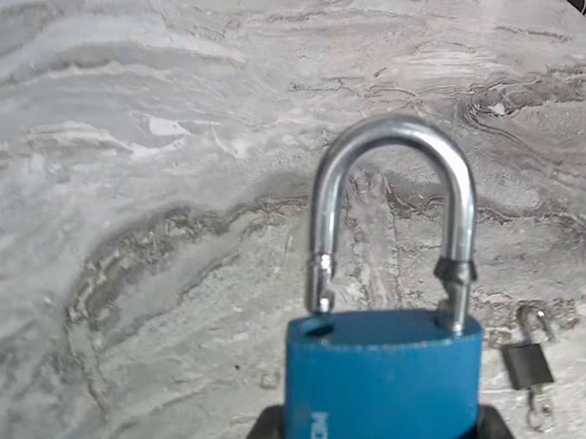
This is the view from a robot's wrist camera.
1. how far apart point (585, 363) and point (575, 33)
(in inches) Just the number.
19.3
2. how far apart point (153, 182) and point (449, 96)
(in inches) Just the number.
12.7
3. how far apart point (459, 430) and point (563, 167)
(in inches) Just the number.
17.8
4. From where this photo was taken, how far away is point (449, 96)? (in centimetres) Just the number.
48.5
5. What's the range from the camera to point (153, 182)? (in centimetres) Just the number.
40.0
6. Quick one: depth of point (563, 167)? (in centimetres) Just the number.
43.8
